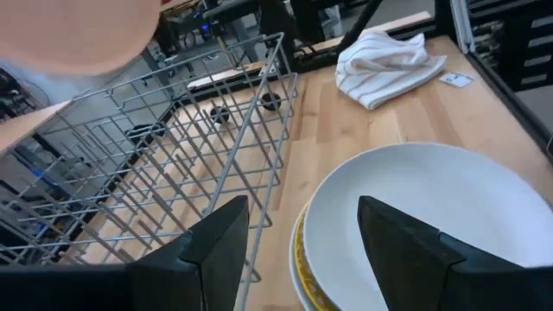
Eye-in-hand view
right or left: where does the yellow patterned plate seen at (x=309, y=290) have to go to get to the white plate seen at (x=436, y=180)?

Right.

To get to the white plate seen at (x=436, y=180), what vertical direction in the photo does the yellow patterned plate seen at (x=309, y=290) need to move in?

Up.

